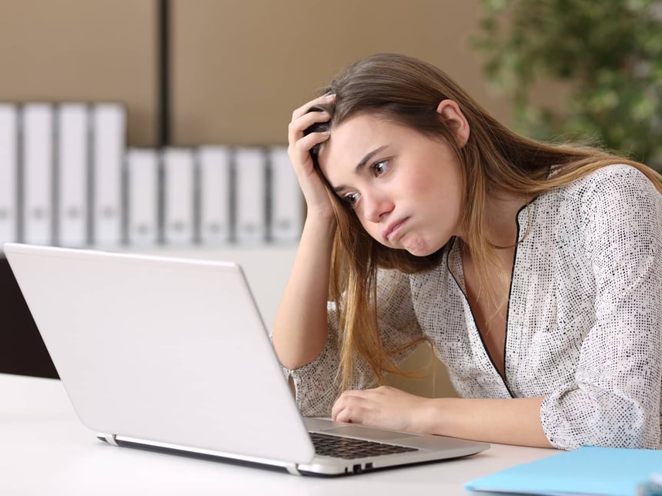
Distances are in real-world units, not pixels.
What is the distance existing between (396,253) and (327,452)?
974 millimetres

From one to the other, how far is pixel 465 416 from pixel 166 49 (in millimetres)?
4036

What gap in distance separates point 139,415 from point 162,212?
362 centimetres

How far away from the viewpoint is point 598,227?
222cm

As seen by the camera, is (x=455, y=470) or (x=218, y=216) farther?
(x=218, y=216)

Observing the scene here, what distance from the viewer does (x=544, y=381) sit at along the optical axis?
2.42 meters

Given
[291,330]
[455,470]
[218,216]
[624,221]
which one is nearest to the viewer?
[455,470]

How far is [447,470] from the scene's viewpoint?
66.7 inches

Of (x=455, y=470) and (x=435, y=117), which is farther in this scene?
(x=435, y=117)

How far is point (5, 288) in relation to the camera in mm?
4921

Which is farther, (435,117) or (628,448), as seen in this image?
(435,117)

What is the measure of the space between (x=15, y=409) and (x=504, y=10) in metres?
4.42

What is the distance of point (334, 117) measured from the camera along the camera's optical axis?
92.3 inches

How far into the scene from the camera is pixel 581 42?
6017mm

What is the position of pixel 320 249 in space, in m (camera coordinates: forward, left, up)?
(2.59, 0.01, 0.00)

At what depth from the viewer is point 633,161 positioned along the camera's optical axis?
2.55 meters

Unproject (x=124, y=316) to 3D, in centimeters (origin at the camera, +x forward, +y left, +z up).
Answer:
(167, 18, -6)

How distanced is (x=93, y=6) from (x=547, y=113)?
1425 millimetres

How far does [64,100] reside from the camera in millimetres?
5749

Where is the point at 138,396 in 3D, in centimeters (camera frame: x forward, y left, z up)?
(177, 17, -14)

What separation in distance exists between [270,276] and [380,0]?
1.84 metres

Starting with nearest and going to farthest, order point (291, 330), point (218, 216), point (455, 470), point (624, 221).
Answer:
1. point (455, 470)
2. point (624, 221)
3. point (291, 330)
4. point (218, 216)

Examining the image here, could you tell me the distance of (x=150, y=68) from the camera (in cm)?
585
